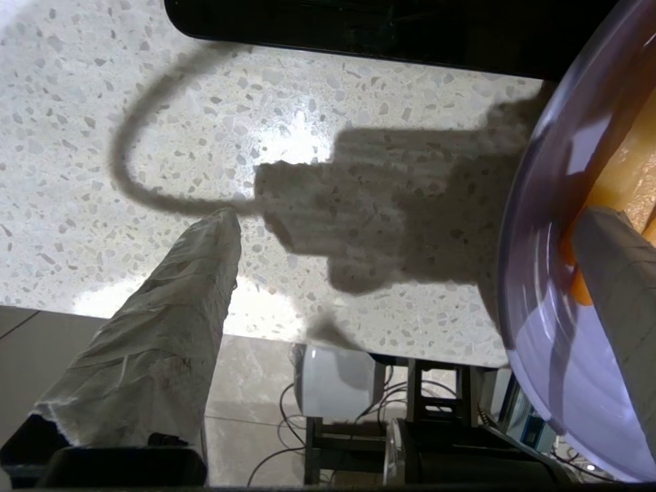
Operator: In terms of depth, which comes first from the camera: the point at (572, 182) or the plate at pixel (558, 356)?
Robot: the point at (572, 182)
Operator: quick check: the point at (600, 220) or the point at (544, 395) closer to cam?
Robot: the point at (600, 220)
